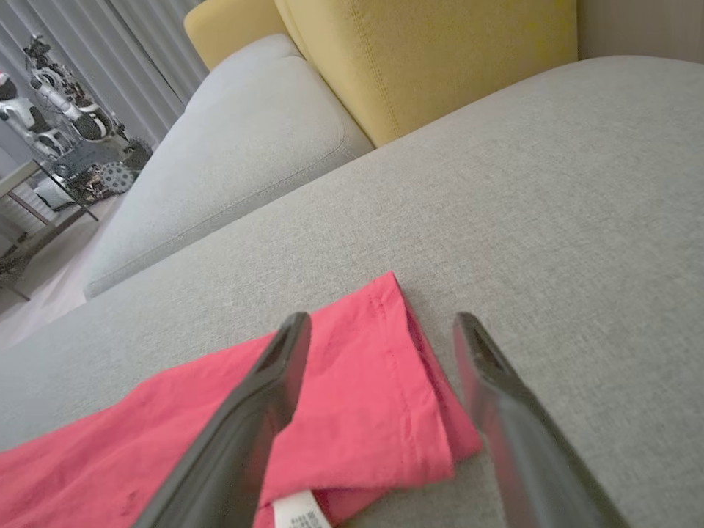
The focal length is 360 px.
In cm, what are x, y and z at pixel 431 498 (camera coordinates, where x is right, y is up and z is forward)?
(3.2, -9.4, 13.6)

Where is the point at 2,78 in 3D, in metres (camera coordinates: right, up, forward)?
(-2.551, 1.354, 2.793)

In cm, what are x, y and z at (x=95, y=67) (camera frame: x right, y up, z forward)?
(-204.8, 156.8, 309.7)

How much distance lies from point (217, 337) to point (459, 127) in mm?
293

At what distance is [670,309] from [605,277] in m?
0.030

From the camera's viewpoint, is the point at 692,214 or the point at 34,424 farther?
the point at 34,424

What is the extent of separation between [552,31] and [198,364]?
573mm

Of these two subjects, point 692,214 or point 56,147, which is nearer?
point 692,214

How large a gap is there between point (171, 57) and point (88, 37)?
1.944 feet

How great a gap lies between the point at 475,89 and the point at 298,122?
1.072ft

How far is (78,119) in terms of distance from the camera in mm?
2488

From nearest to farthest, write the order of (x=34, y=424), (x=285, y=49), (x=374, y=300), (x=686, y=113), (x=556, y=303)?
(x=556, y=303) < (x=374, y=300) < (x=686, y=113) < (x=34, y=424) < (x=285, y=49)

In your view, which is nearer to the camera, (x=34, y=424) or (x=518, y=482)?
(x=518, y=482)

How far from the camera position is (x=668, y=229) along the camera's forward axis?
0.172 metres

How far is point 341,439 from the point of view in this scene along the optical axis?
144 mm

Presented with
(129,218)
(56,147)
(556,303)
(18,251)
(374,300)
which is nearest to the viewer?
(556,303)

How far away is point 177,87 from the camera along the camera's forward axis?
10.720ft

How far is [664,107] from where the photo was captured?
0.818ft

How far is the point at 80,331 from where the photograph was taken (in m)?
0.379

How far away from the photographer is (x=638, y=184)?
0.662 ft

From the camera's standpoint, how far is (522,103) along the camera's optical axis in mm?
348

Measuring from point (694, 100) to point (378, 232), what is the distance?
0.246 m

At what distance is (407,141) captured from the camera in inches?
15.69
